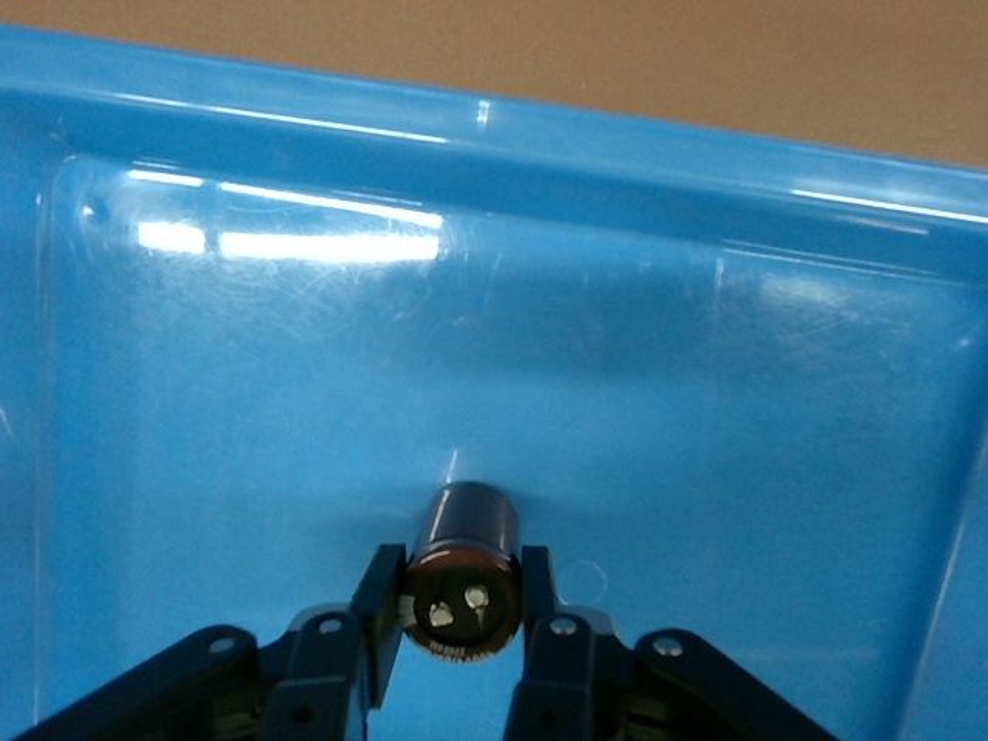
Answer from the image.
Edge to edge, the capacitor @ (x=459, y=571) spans 2.7 cm.
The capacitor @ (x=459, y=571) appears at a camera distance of 13.9 cm.
